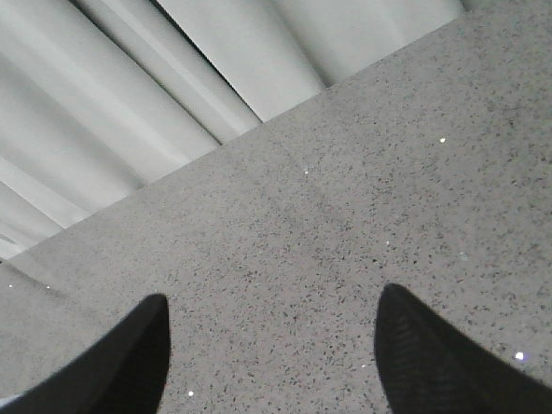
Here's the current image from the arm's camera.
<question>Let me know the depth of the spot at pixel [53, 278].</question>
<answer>About 696 millimeters.</answer>
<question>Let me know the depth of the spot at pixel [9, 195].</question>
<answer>About 768 millimeters.</answer>
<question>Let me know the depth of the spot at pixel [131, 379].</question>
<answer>About 85 millimeters.</answer>
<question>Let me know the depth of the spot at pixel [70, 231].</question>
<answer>About 787 millimeters.</answer>
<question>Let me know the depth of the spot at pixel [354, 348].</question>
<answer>About 295 millimeters.</answer>
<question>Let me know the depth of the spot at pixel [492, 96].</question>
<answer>About 364 millimeters.</answer>
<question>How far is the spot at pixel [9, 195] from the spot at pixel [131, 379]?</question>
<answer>They're about 803 millimeters apart.</answer>
